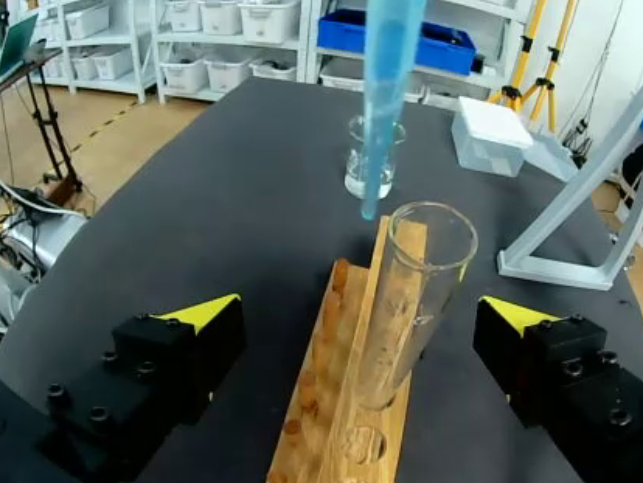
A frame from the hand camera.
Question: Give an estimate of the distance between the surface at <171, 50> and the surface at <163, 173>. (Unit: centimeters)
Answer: about 230.4 centimeters

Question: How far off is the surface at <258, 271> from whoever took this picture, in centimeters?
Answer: about 31.3 centimeters

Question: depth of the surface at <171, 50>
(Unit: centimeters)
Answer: about 202.0 centimeters

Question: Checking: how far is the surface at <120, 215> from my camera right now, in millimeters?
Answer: about 345 millimeters

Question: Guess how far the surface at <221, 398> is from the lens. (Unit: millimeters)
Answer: about 228 millimeters

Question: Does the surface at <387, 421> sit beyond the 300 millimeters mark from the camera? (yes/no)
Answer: no

